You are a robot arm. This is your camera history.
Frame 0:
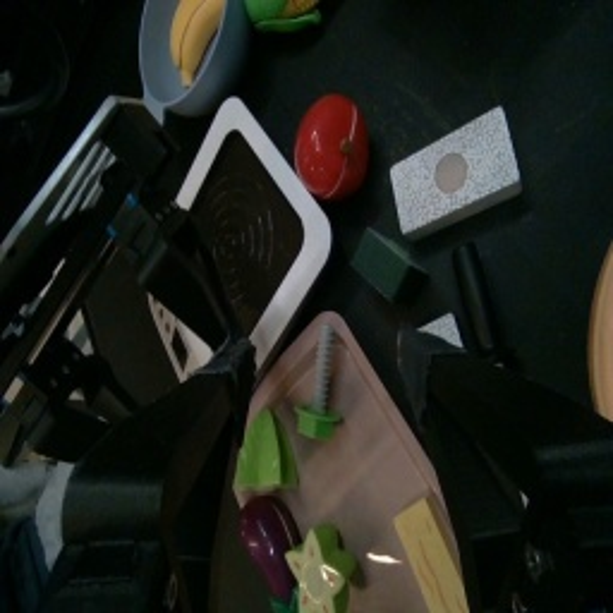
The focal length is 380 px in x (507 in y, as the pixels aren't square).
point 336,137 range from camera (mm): 261
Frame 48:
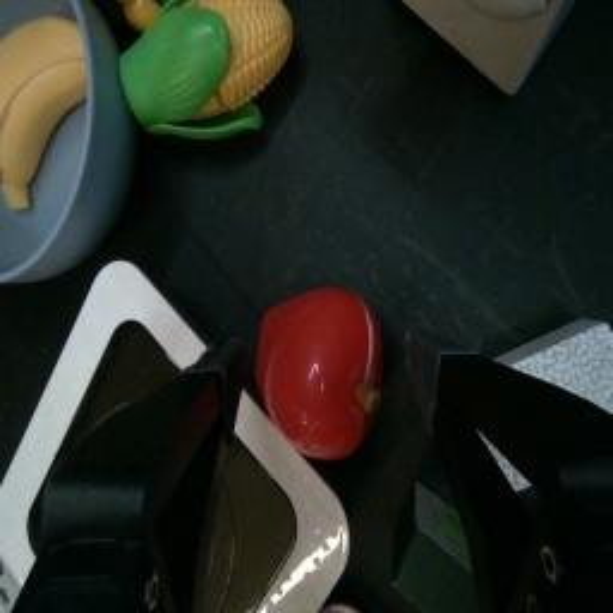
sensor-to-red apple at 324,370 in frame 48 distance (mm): 130
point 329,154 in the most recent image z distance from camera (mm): 169
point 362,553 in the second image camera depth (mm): 170
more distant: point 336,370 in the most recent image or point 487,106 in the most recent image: point 487,106 in the most recent image
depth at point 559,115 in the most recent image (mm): 149
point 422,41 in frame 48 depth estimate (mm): 160
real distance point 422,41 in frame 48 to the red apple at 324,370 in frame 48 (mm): 114
